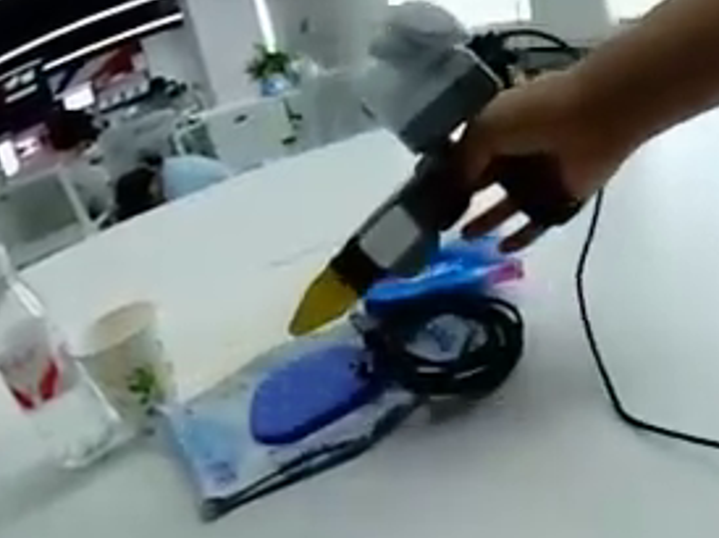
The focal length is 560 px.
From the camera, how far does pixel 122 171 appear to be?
252.0 centimetres

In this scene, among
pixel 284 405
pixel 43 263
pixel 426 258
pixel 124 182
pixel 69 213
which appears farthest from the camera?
pixel 124 182

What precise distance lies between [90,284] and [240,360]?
1.492 ft

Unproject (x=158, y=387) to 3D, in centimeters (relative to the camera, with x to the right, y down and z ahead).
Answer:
(-14.8, 8.3, 38.5)

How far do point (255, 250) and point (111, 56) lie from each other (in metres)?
6.061

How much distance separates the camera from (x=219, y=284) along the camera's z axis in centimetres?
62.9

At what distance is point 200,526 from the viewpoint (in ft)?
0.958

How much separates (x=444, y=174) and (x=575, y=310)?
18.6cm

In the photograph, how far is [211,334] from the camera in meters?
0.516

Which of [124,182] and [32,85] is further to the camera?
[32,85]

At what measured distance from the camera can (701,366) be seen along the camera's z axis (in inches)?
12.47

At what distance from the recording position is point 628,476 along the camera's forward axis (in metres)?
0.255

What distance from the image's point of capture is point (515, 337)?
1.216 ft

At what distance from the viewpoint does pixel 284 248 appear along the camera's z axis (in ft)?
2.249

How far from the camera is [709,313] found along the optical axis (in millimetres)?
369

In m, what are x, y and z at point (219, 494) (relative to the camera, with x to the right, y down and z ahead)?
(-0.083, 0.130, 0.300)

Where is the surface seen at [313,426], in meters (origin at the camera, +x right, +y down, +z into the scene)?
(-0.029, 0.100, 0.343)

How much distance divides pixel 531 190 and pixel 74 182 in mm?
2361

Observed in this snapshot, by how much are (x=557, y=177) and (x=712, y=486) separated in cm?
19.1

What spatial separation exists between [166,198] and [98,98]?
4003 millimetres

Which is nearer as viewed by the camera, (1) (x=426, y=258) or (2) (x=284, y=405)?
(1) (x=426, y=258)

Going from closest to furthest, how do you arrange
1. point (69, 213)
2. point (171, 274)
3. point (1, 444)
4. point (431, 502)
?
point (431, 502) → point (1, 444) → point (171, 274) → point (69, 213)

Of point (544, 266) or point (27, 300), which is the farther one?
point (544, 266)
